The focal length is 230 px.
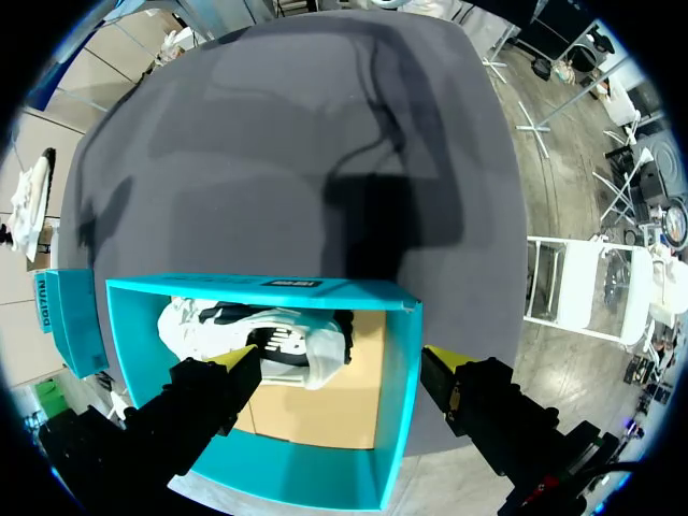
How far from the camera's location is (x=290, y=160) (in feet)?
0.977

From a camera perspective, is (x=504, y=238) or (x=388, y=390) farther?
(x=504, y=238)

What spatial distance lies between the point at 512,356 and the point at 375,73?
1.752 feet

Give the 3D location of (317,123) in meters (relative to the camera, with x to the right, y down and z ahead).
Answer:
(-0.037, -0.211, 0.294)

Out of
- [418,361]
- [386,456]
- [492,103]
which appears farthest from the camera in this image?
[492,103]

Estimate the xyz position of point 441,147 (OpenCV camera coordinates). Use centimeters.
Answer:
(14.7, -17.1, 28.4)

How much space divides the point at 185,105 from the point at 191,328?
1.495 feet

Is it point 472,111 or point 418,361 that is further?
point 472,111

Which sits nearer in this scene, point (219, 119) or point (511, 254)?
point (511, 254)

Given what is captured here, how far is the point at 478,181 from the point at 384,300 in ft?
0.860

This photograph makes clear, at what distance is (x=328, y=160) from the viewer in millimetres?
294

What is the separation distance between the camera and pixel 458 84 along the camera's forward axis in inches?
10.92

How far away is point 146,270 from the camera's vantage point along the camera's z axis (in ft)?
1.052

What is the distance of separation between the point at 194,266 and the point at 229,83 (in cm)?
36.4

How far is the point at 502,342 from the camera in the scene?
281mm

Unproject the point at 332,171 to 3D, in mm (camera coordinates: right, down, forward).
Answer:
(-13, -126, 294)

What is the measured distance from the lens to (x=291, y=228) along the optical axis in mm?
299

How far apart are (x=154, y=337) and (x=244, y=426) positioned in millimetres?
222

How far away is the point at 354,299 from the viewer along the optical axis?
0.158 meters

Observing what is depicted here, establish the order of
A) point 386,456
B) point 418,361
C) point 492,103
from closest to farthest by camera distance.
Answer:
point 418,361
point 386,456
point 492,103

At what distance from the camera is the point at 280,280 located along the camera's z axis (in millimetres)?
263

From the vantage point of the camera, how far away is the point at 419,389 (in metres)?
0.287

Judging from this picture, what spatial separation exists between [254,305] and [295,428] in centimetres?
23.4
